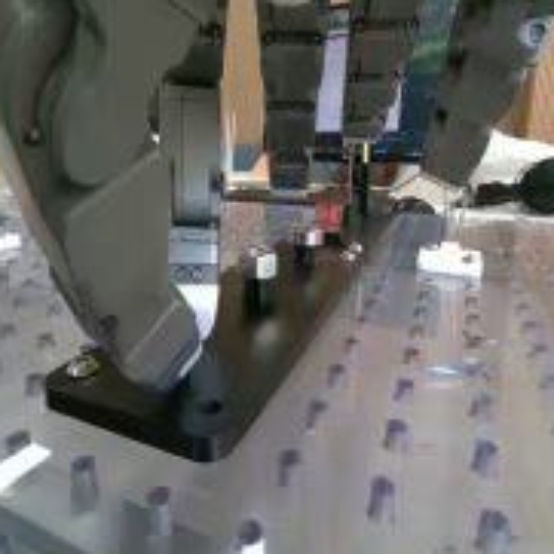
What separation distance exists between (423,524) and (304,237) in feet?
0.575

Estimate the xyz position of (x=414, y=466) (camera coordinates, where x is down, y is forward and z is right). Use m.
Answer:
(0.038, 0.111, 0.037)

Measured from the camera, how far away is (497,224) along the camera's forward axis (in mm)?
436

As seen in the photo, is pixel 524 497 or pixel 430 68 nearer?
pixel 524 497

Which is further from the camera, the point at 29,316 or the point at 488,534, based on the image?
the point at 29,316

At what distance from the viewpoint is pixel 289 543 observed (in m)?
0.089

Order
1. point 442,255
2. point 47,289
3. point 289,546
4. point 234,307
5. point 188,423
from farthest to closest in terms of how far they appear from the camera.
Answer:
point 442,255, point 47,289, point 234,307, point 188,423, point 289,546

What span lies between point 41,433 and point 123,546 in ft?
0.167

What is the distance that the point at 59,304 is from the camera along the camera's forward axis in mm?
217

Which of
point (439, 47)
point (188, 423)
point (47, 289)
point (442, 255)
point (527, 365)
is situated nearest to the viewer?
point (188, 423)

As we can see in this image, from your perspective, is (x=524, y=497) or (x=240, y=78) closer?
(x=524, y=497)

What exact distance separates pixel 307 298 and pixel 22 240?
270 mm

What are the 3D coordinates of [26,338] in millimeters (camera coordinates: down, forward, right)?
(20, 181, -110)

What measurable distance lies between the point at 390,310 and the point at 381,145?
0.971m

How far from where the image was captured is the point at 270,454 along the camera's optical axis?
0.376 feet

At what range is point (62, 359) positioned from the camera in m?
0.164

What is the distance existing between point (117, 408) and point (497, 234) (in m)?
0.372

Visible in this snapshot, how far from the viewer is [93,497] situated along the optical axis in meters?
0.100

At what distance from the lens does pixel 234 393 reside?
130mm

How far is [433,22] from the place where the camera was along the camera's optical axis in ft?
3.427

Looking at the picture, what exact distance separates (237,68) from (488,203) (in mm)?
2386

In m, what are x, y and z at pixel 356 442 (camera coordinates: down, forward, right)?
(0.036, 0.120, 0.023)

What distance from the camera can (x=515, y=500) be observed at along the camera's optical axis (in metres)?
0.101
